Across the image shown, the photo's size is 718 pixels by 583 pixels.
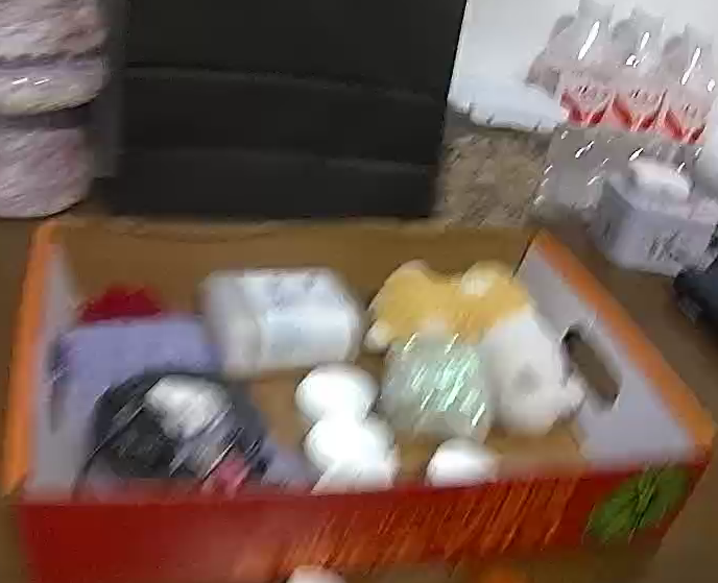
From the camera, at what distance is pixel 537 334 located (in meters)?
0.460

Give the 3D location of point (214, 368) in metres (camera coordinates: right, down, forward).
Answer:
(-0.081, 0.042, 0.428)

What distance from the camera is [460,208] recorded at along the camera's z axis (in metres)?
0.680

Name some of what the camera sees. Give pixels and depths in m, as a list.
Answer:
- black paper bag [297, 34]: 0.567 m
- orange-red box [329, 535]: 0.309 m
- flower vase [26, 66]: 0.523 m

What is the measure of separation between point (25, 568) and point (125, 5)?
427 mm

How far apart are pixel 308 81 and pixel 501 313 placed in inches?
9.63

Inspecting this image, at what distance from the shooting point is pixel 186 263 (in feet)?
1.563

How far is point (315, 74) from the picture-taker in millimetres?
586

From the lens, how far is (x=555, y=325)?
1.656 ft

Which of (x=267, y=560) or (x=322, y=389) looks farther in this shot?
(x=322, y=389)

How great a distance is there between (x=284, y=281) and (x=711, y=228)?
0.451 m

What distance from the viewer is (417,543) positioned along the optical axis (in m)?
0.330

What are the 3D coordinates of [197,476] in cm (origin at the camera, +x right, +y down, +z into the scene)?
(-7.7, 8.8, 36.0)

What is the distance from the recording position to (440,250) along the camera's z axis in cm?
51.9

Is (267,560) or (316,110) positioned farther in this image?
(316,110)

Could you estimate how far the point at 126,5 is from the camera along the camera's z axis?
0.558 meters

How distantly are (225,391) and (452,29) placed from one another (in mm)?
342

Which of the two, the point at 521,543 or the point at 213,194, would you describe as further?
the point at 213,194
